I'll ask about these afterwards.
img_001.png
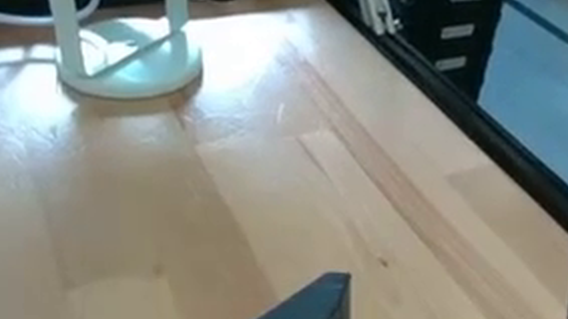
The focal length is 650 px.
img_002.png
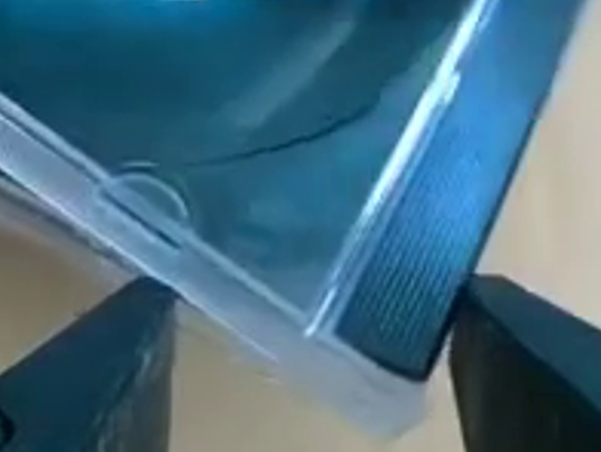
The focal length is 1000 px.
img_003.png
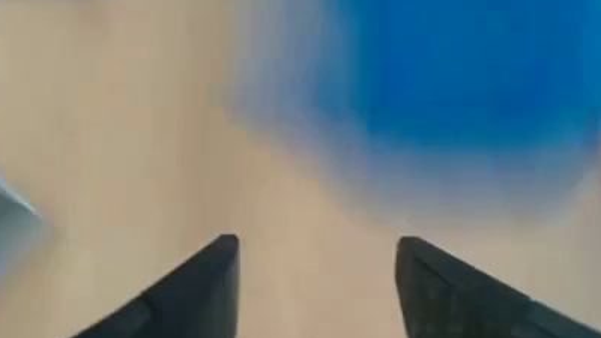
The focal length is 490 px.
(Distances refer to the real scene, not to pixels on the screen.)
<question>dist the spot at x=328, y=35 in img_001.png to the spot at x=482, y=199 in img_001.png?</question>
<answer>23.7cm</answer>
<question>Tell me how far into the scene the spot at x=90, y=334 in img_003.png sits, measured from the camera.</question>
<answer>6.1cm</answer>
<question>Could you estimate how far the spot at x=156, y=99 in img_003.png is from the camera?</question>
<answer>22.1cm</answer>
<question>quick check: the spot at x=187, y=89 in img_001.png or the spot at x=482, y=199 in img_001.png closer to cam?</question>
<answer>the spot at x=482, y=199 in img_001.png</answer>
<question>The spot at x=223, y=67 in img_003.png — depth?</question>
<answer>23.4cm</answer>
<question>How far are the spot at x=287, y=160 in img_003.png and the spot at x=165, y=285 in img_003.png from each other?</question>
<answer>14.1cm</answer>
